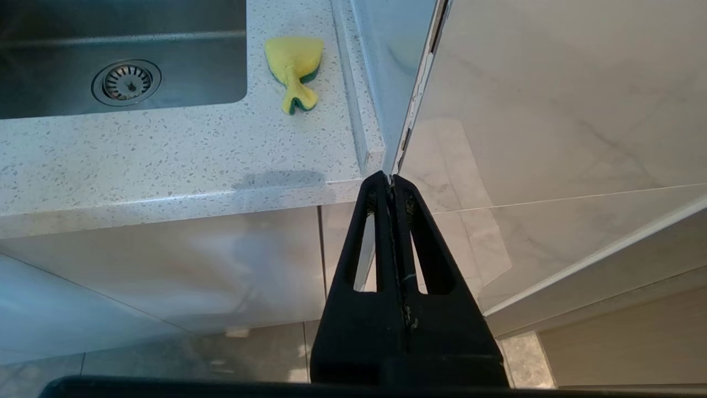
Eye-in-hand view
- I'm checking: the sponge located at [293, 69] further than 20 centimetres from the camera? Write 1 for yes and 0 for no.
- 1
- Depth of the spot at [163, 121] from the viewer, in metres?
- 0.318 metres
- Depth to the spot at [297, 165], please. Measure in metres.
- 0.303 metres
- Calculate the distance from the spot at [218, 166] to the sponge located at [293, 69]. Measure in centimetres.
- 11.7 centimetres
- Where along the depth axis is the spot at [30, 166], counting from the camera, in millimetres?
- 291 millimetres
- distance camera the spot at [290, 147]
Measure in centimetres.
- 31.1 centimetres
